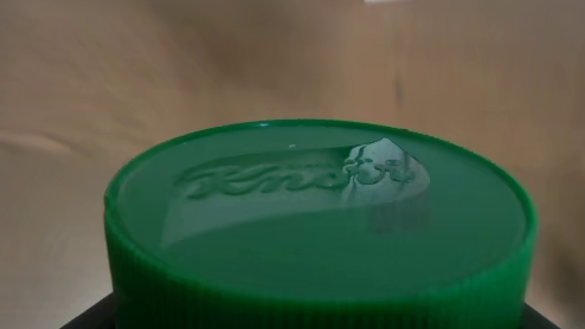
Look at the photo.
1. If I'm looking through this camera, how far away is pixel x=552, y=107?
approx. 47.4 cm
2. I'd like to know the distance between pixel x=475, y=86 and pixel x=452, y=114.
approx. 4.8 cm
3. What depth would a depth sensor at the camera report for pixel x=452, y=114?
approx. 43.9 cm
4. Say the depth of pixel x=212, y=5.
approx. 38.4 cm
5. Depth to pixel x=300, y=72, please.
approx. 39.9 cm
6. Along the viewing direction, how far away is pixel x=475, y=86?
approx. 44.9 cm
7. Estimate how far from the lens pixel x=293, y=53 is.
approx. 40.0 cm
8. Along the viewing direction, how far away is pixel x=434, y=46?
approx. 44.1 cm
